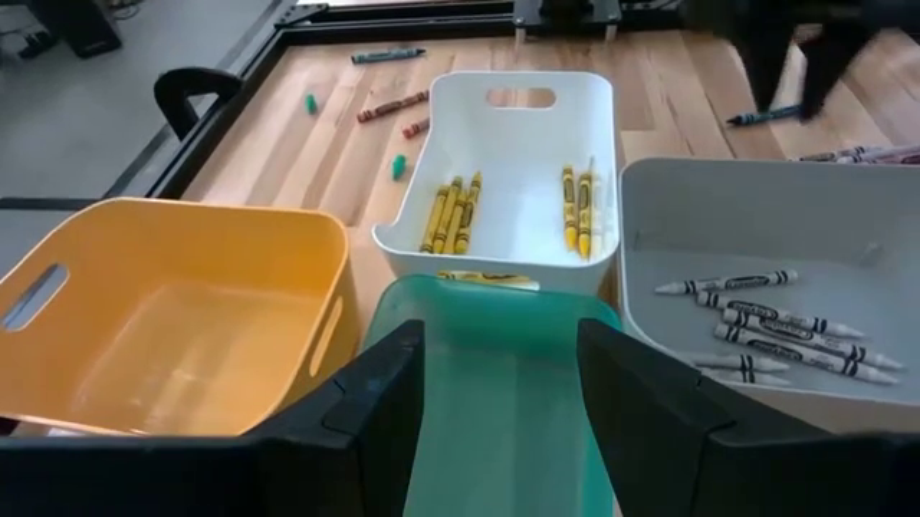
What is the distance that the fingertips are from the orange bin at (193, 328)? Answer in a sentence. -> Distance from the claw tips to the orange bin at (193, 328) is estimated at 303 millimetres.
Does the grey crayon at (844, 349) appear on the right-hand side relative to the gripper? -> yes
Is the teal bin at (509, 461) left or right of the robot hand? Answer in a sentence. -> Compared with the jaws, the teal bin at (509, 461) is off to the right.
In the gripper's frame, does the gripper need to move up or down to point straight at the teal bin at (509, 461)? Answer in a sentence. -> In the gripper frame, the vertical direction toward the teal bin at (509, 461) is down.
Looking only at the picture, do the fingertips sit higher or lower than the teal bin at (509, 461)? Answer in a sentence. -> In the picture, the fingertips appear higher than the teal bin at (509, 461).
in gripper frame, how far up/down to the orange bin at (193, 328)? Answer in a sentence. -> The gripper's vertical error to the orange bin at (193, 328), expressed in its own frame, is 102 millimetres down.
